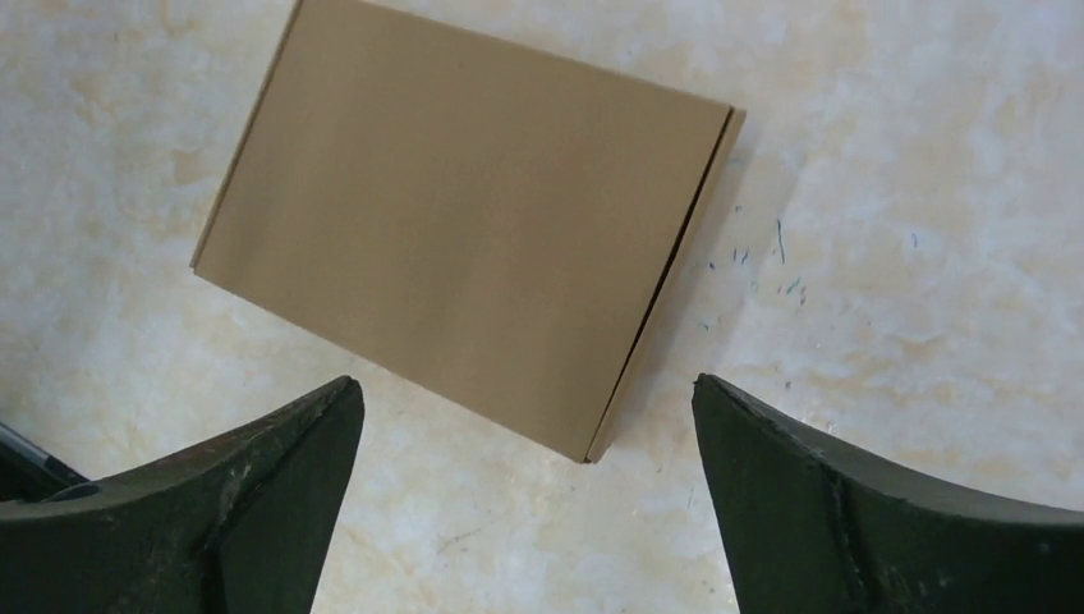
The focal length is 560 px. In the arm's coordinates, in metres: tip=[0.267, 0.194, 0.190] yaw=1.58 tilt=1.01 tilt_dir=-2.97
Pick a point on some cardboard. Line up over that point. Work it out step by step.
Cardboard: pixel (456, 211)
Spot straight below the gripper: (591, 384)
Gap right in the picture: about -0.068 m
Gap up in the picture: about 0.087 m
Picture right, in the arm's axes = (cos(yaw), sin(yaw)) = (cos(1.58), sin(1.58)) = (-0.009, 1.000)
Picture up, in the arm's axes = (-sin(yaw), cos(yaw)) = (-1.000, -0.009)
Move = gap right * picture right + gap up * picture up = -0.068 * (-0.009, 1.000) + 0.087 * (-1.000, -0.009) = (-0.086, -0.069) m
Target = tip + move = (0.267, 0.194) + (-0.086, -0.069) = (0.181, 0.125) m
Length of the move = sqrt((-0.086)^2 + (-0.069)^2) = 0.110 m
Lined up before moving (within 0.02 m)? 0.110 >= 0.02, so no
